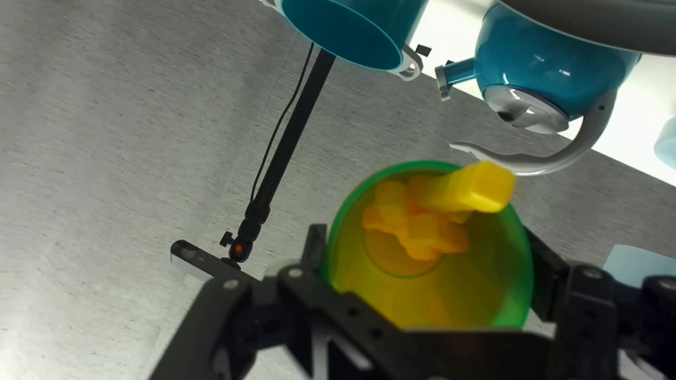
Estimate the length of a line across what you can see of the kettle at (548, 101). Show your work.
True span ≈ 12.9 cm
Edges: (455, 62), (605, 125)
Span in pixels = sqrt((605 - 455)^2 + (125 - 62)^2) = 163 px
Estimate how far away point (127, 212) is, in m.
1.087
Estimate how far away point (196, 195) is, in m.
1.062
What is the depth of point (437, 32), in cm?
42.0
